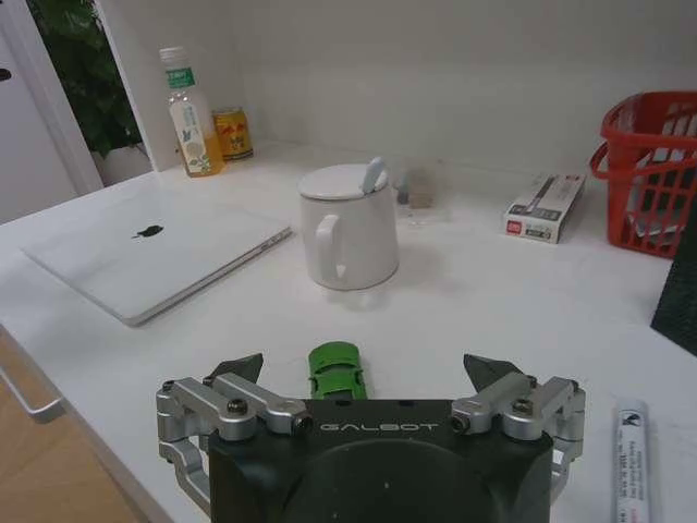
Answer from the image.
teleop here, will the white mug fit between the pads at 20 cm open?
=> yes
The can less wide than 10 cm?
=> yes
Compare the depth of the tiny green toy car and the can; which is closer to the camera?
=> tiny green toy car
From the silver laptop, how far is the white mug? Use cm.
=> 24.9
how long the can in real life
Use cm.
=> 8.9
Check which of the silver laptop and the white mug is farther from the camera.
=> silver laptop
